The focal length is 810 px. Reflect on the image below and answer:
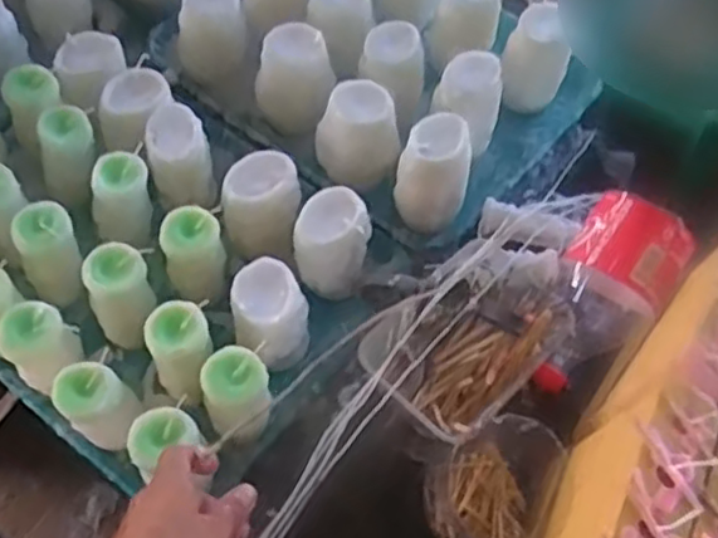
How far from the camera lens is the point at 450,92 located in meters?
0.803

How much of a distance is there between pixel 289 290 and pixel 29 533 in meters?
0.864

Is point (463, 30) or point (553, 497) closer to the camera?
point (553, 497)

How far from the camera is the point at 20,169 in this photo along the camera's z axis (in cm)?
87.5

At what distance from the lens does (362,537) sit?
0.658 metres

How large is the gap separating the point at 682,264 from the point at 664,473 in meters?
0.257

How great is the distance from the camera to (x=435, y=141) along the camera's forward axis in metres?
0.760

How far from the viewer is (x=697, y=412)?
1.702 feet

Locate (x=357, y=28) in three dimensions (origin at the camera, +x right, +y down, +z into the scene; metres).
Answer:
(-0.001, -0.257, 0.862)

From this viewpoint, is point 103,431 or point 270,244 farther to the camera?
point 270,244

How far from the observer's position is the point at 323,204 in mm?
743

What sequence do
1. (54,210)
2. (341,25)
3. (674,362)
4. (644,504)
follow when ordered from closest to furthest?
(644,504) < (674,362) < (54,210) < (341,25)

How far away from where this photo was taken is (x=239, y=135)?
887 mm

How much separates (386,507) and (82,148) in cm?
43.7

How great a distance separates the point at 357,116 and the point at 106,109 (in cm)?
24.9

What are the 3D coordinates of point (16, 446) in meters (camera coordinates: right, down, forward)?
(-0.529, 0.275, 1.237)

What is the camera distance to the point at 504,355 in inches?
26.85

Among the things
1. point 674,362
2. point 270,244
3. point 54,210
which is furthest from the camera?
point 270,244

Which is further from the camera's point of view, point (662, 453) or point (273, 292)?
point (273, 292)

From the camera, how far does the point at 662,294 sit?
0.705m

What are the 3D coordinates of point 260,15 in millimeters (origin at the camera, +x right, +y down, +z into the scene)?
(-110, -285, 905)

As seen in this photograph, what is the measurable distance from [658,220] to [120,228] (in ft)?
1.587

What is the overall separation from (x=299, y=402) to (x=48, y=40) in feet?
1.628
